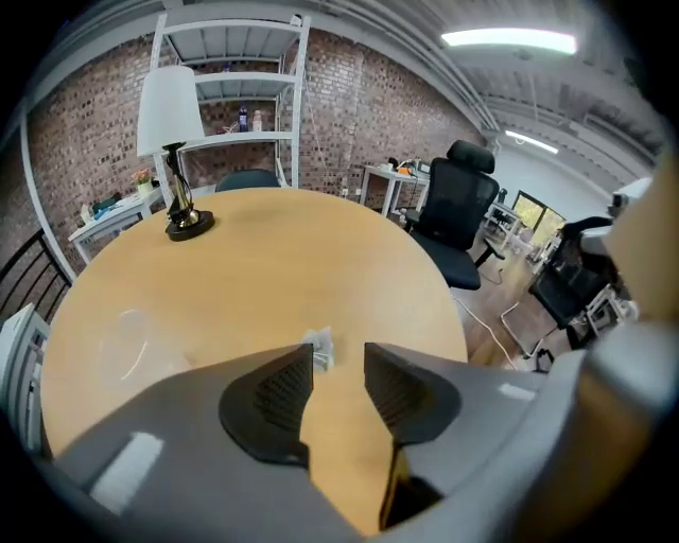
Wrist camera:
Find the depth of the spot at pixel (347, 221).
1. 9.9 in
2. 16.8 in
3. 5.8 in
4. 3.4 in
2

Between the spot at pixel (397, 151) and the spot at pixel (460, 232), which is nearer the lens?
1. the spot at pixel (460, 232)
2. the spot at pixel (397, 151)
1

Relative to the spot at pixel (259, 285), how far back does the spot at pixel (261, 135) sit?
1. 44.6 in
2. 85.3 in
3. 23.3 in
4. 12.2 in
3

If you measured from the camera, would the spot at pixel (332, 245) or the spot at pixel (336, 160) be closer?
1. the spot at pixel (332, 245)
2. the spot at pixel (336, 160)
1

